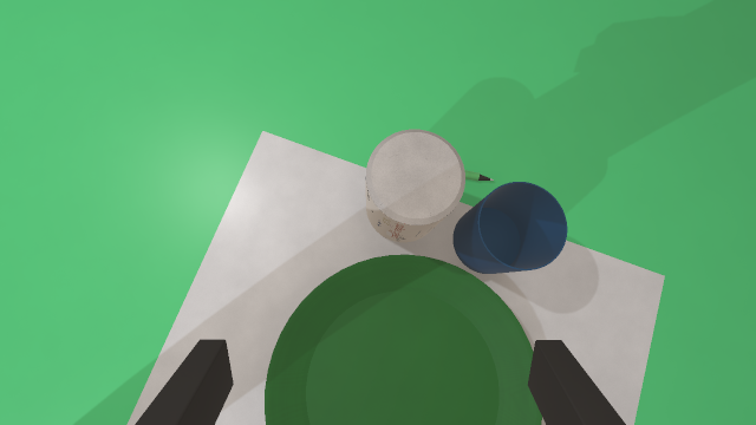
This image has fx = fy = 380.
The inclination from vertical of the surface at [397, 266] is 66°.
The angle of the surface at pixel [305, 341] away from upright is 66°.
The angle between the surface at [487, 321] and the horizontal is 24°.
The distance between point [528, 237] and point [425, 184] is 14.1 cm.
